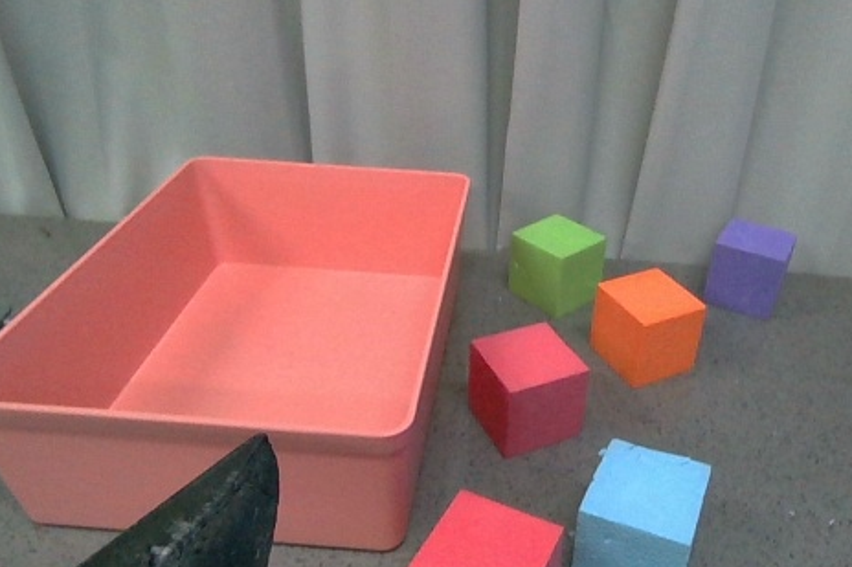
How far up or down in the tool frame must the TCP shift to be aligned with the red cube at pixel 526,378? 19.5 centimetres down
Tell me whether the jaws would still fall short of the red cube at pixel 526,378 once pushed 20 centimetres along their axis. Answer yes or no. yes
